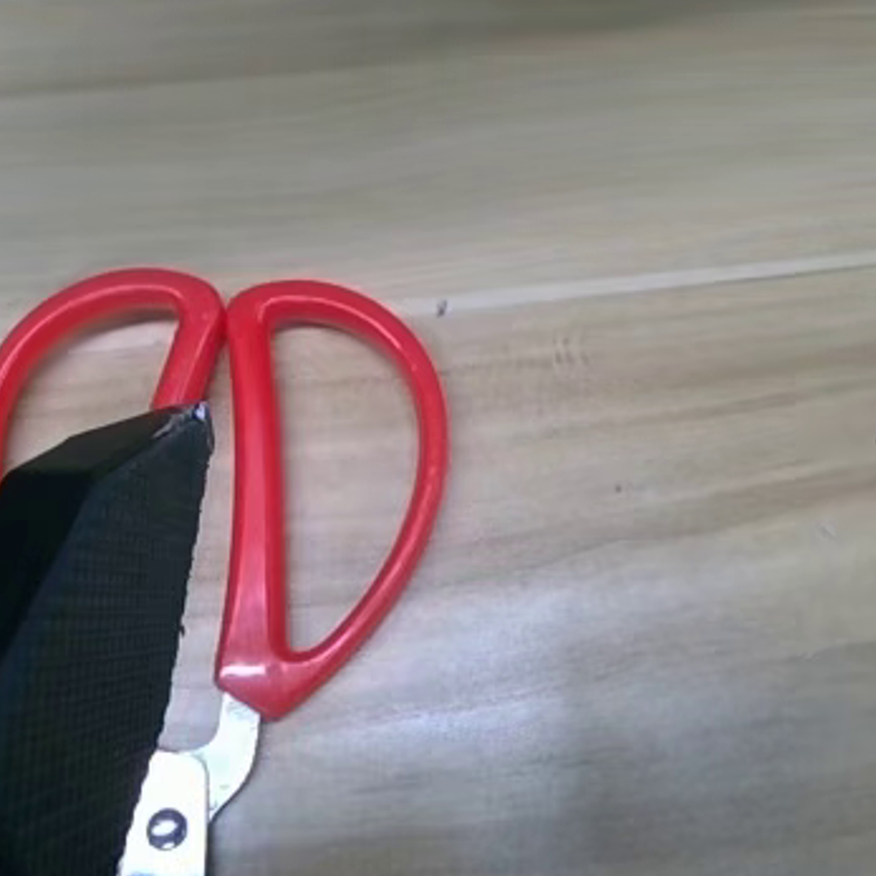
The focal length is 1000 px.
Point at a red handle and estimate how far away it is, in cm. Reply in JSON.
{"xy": [273, 677], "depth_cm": 18.0}
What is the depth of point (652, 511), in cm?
20.3
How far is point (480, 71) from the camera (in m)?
0.25
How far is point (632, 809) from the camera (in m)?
0.18
